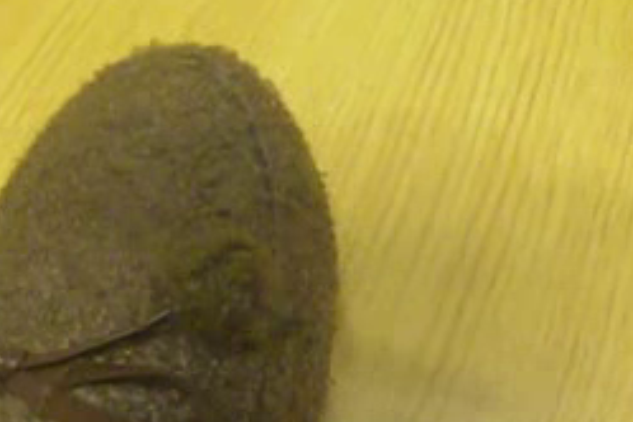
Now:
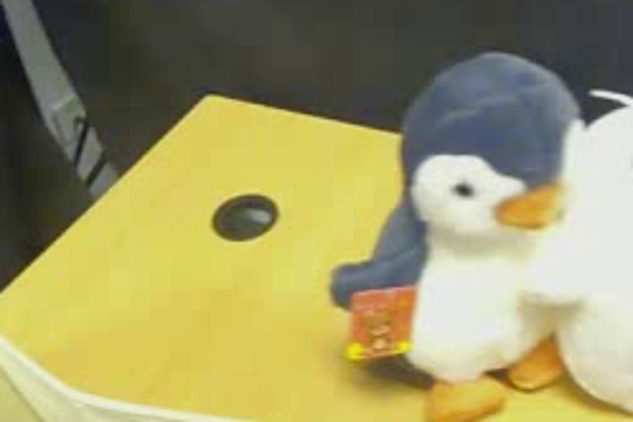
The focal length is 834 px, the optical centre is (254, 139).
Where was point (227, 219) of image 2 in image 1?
out of view
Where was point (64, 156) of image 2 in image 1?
out of view
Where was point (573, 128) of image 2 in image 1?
out of view
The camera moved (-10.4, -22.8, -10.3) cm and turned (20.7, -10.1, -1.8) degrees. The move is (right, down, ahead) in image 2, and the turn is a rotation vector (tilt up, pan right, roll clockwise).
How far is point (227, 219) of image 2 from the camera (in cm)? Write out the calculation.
In image 1: out of view, so can't triangulate
Depth ≈ 68.5 cm
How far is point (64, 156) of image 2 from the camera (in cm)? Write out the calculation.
In image 1: out of view, so can't triangulate
Depth ≈ 119.1 cm
